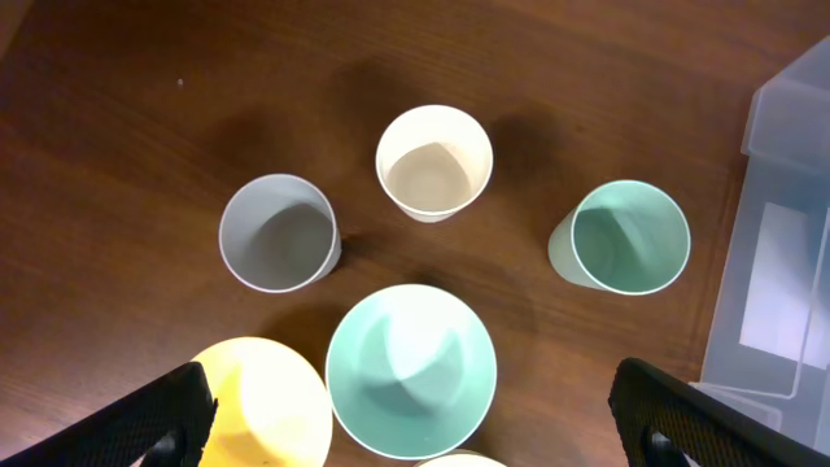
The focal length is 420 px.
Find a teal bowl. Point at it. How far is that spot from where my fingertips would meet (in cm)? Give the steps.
Where the fingertips would meet: pixel (412, 384), depth ≈ 9.5 cm
Teal bowl: pixel (411, 370), depth ≈ 33.9 cm
Ahead = object depth - fingertip depth = 33.9 - 9.5 = 24.4 cm
Right of the fingertips ≈ -0.3 cm
Down from the fingertips ≈ 7.5 cm
Distance = sqrt(ahead^2 + right^2 + down^2) = sqrt(24.4^2 + (-0.3)^2 + 7.5^2) = 25.5 cm
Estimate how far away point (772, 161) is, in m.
0.36
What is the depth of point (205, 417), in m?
0.09
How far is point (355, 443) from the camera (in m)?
0.33
